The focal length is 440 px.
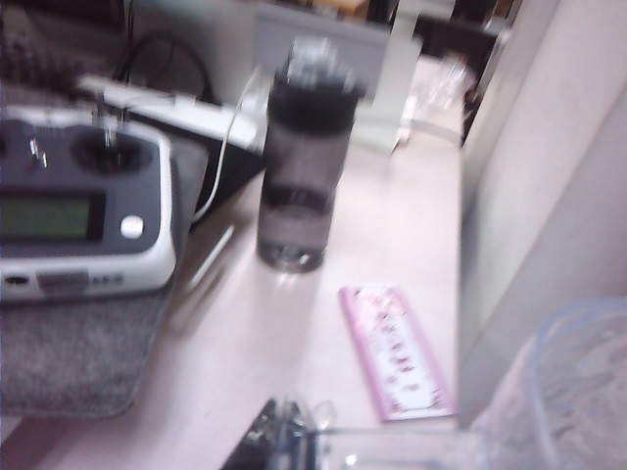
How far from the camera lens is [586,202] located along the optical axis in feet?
1.078

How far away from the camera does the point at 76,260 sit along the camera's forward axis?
10.07 inches

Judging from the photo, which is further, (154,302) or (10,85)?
(10,85)

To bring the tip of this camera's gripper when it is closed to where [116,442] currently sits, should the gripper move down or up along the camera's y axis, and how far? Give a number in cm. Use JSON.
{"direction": "down", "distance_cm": 9.0}

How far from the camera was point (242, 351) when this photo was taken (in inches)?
13.64

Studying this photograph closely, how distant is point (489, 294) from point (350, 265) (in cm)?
14.1

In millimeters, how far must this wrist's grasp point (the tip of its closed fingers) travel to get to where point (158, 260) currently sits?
204

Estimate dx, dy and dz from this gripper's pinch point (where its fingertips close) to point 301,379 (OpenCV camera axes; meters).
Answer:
(-0.006, 0.070, 0.239)

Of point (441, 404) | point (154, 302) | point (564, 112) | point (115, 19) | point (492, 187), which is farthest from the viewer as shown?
point (492, 187)

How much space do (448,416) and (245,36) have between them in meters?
0.550

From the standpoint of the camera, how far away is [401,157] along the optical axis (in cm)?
66.3

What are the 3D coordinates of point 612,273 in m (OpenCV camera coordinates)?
(0.226, 0.029, 0.347)

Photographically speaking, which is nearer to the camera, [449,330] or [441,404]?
[441,404]

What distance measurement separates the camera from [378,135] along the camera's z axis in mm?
661

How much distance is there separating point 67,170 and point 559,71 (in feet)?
1.431

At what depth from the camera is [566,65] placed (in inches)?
16.41

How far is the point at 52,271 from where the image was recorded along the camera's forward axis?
251mm

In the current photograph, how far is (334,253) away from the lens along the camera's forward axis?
0.460m

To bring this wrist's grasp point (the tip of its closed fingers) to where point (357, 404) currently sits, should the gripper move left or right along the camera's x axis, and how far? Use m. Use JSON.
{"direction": "right", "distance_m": 0.035}

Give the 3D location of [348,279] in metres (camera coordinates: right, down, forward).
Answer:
(0.026, 0.042, 0.431)

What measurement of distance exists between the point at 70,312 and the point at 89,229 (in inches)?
1.99

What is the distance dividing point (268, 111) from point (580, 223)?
9.96 inches

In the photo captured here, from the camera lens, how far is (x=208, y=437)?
29.0 cm

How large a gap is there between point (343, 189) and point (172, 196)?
11.13 inches

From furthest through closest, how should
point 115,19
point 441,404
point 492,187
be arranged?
point 492,187 > point 115,19 > point 441,404

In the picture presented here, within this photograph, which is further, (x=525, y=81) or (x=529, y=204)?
(x=525, y=81)

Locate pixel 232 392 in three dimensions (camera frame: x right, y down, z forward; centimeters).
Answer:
(-6.3, 11.1, 31.7)
